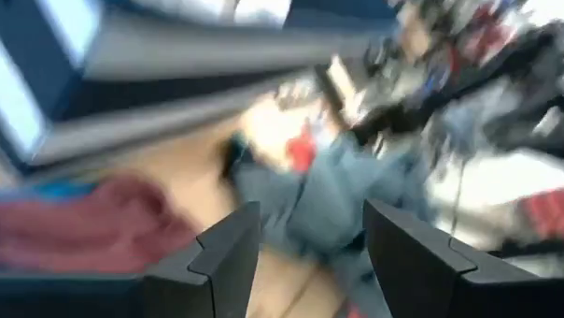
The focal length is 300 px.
the point at (380, 245) depth estimate:
9.0 centimetres
the point at (18, 253) depth estimate:
16.2 centimetres
the point at (508, 75) depth estimate:
53.9 centimetres
the point at (224, 248) depth estimate:
6.9 centimetres
the point at (34, 173) depth estimate:
21.9 centimetres
the point at (123, 117) depth estimate:
18.6 centimetres
camera depth of the point at (280, 193):
45.0 centimetres
Euclidean the point at (508, 75)–the point at (380, 245):
61.2 centimetres
